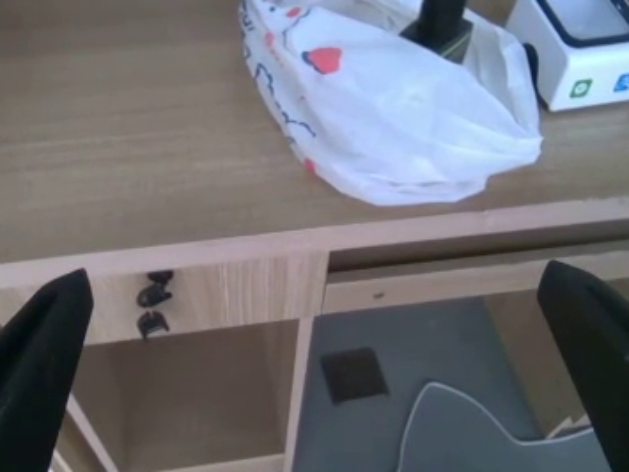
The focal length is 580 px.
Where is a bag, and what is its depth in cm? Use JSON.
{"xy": [403, 87], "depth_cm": 40.4}
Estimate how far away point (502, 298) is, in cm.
117.1
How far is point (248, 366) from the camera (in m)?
1.017
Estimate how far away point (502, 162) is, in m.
0.435
